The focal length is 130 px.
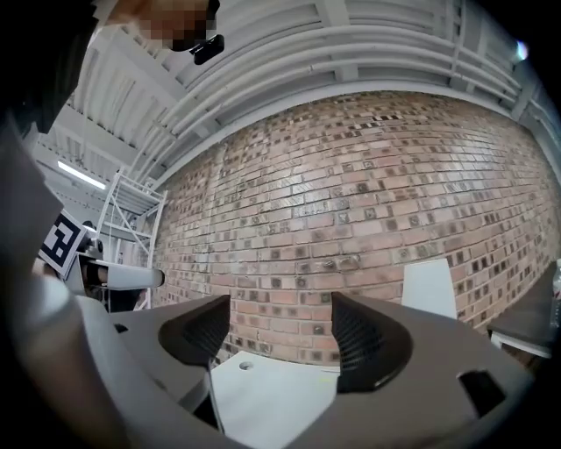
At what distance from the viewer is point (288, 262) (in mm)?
543

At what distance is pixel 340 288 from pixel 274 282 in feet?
0.875

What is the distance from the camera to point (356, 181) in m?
0.534

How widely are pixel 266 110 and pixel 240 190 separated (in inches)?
36.11

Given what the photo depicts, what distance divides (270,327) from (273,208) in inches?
21.71

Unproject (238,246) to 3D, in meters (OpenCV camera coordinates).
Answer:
(-0.222, 0.114, 0.664)

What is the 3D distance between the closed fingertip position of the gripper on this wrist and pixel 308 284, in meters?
0.436

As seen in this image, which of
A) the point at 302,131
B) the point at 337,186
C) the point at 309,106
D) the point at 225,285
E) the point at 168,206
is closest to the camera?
the point at 337,186

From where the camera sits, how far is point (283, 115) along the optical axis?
902mm

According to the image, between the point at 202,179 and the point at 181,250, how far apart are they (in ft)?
2.073

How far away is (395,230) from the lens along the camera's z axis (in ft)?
1.369

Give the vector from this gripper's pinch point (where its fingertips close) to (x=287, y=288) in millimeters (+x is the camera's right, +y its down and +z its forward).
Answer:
(30, 206, 407)

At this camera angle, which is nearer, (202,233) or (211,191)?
(202,233)

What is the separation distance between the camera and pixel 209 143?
126.6cm

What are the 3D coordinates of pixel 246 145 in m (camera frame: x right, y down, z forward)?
(-0.275, -0.632, 0.936)

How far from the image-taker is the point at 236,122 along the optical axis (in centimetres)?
117.8

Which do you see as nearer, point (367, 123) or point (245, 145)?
point (367, 123)

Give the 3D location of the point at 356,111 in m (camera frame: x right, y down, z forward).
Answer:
(0.500, -0.759, 0.654)

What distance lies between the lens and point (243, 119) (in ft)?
3.727

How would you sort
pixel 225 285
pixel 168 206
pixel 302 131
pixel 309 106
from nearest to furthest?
1. pixel 225 285
2. pixel 302 131
3. pixel 309 106
4. pixel 168 206

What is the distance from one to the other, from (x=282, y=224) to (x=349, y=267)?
1.090 feet

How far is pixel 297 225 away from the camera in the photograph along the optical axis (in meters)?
0.577

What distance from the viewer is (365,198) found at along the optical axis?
0.498m

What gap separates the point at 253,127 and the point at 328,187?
36.26 inches

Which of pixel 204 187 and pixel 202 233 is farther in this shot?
pixel 204 187

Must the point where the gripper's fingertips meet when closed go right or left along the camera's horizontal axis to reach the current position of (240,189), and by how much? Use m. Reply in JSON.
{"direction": "left", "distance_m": 0.248}

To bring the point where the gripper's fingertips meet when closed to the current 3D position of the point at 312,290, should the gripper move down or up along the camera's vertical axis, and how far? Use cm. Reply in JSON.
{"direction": "down", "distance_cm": 20.1}
